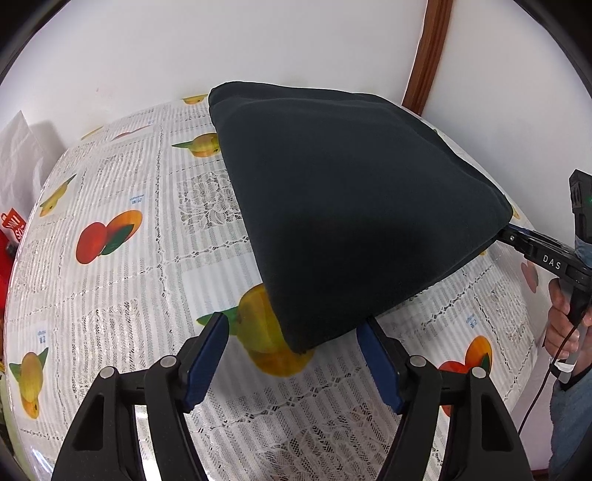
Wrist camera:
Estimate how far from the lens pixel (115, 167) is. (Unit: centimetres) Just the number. 22.9
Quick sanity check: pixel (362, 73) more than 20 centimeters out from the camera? Yes
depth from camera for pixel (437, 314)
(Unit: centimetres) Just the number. 15.8
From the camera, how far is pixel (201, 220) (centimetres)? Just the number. 18.9
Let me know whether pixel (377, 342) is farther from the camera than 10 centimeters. No
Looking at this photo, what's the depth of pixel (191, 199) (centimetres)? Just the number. 20.1
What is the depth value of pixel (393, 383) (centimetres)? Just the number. 6.6
